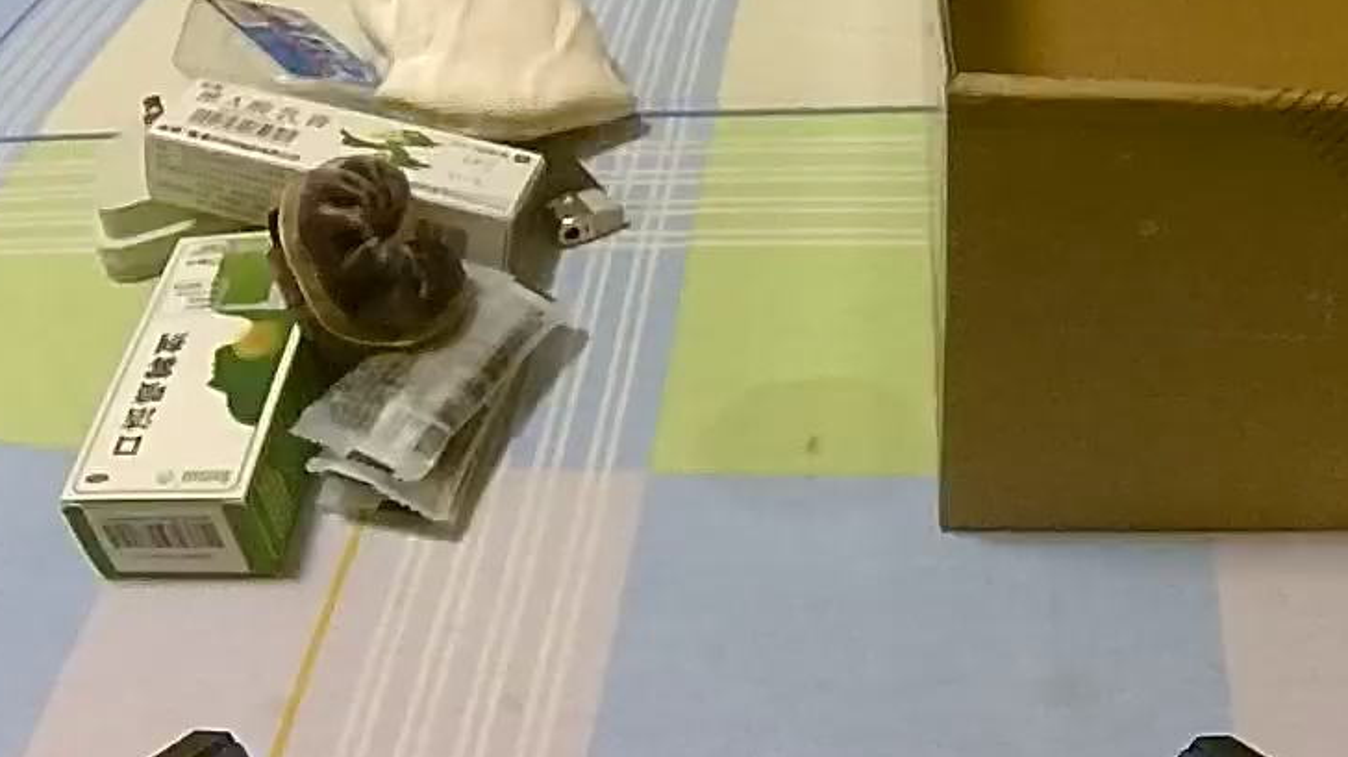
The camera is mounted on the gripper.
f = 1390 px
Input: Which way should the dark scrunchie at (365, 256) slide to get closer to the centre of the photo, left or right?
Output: Right.
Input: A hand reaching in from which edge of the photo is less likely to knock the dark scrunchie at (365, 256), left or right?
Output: Right.
